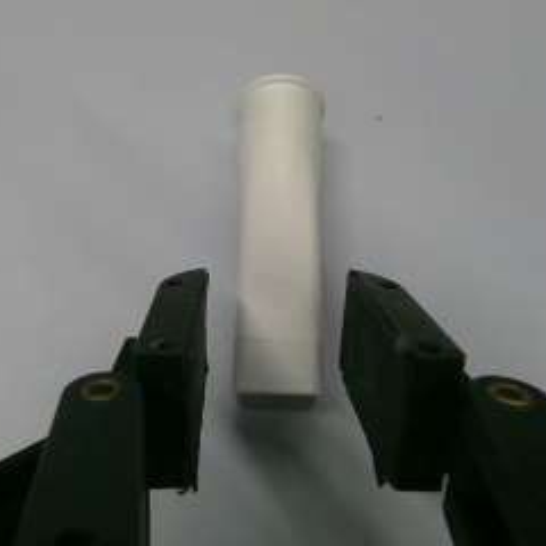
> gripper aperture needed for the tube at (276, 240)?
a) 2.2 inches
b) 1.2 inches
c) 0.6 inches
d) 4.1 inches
c)
